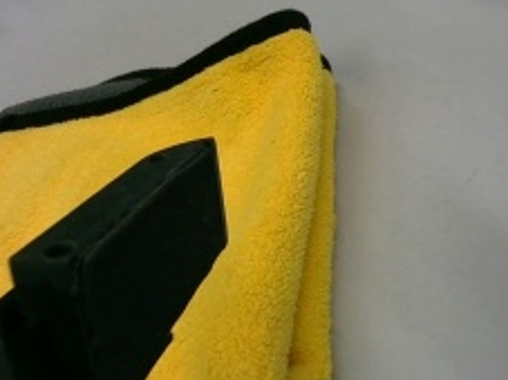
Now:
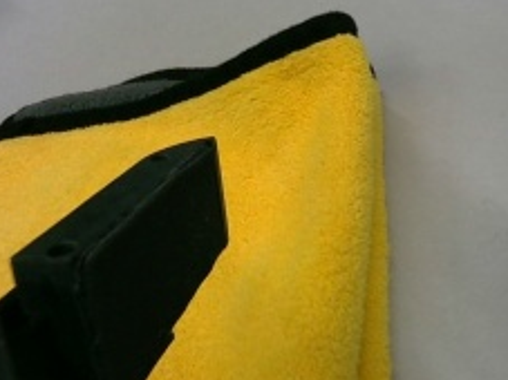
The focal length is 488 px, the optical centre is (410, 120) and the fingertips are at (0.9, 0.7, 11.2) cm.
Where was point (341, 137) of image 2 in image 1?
[290, 118]
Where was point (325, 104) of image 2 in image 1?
[279, 91]
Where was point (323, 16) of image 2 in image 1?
[277, 14]
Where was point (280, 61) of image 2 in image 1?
[240, 54]
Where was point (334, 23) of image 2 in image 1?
[287, 19]
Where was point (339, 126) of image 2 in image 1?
[288, 109]
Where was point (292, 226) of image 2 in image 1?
[243, 199]
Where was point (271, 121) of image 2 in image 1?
[231, 110]
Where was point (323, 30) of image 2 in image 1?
[277, 26]
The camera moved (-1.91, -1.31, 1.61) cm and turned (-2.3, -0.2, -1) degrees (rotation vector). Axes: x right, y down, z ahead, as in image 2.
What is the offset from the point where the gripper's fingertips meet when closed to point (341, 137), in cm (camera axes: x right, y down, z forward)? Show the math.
In image 1: (290, 118)
Lens distortion: small
Without the rotation = (290, 118) rotated by (2.3, 0.2, 1) degrees = (292, 96)
Parallax in x = 292 - 341 = -49 px
Pixels from centre = 292 - 410 = -118 px
Depth = (focal length × move right - pixels from centre × move ahead) / parallax = (488 × (-1.91) - (-118) × 1.61) / (-49) = (-932.08 - (-189.98)) / (-49) = -742.1 / (-49) = 15.1 cm
Right of the camera = (x - centre x) × depth / focal length = (341 - 410) × 15.1 / 488 = -2.1 cm
Down from the camera = (y - centre y) × depth / focal length = (137 - 120) × 15.1 / 488 = 0.5 cm
Offset = (right, down, depth) - fingertips = (-2.1, 0.5, 15.1) - (0.9, 0.7, 11.2) = (-3.0, -0.2, 3.9) cm
Between the fingers? no
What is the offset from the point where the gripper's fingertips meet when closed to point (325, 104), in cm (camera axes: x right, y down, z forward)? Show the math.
In image 1: (279, 91)
Lens distortion: small
Without the rotation = (279, 91) rotated by (2.3, 0.2, 1) degrees = (281, 69)
Parallax in x = 281 - 325 = -44 px
Pixels from centre = 281 - 410 = -129 px
Depth = (focal length × move right - pixels from centre × move ahead) / parallax = (488 × (-1.91) - (-129) × 1.61) / (-44) = (-932.08 - (-207.69)) / (-44) = -724.39 / (-44) = 16.5 cm
Right of the camera = (x - centre x) × depth / focal length = (325 - 410) × 16.5 / 488 = -2.9 cm
Down from the camera = (y - centre y) × depth / focal length = (104 - 120) × 16.5 / 488 = -0.5 cm
Offset = (right, down, depth) - fingertips = (-2.9, -0.5, 16.5) - (0.9, 0.7, 11.2) = (-3.8, -1.2, 5.3) cm
Between the fingers? no
